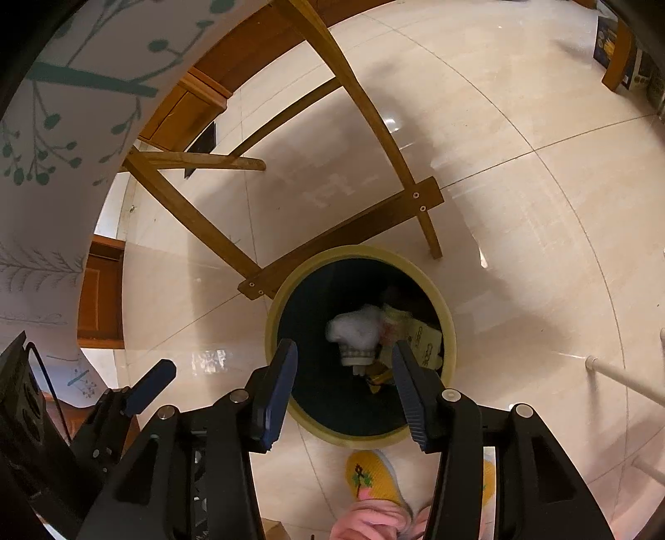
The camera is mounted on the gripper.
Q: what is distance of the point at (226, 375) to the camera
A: 0.752 meters.
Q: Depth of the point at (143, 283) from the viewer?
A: 1.150 meters.
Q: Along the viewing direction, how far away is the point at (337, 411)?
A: 0.340 meters.
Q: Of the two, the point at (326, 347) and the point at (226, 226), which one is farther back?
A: The point at (226, 226).
